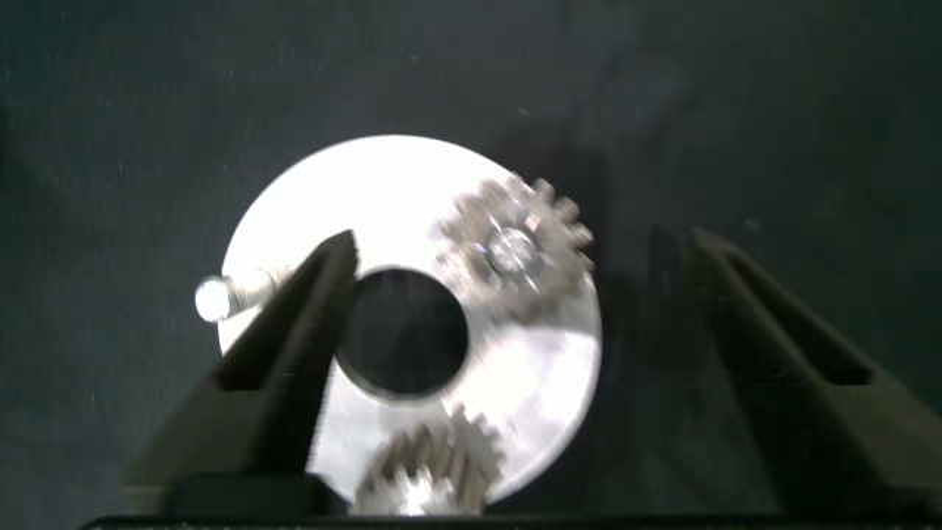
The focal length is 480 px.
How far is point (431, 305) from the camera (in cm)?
17.2
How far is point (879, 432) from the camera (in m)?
0.070
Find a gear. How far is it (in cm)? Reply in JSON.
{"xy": [515, 264], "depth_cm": 13.2}
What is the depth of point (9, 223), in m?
0.186
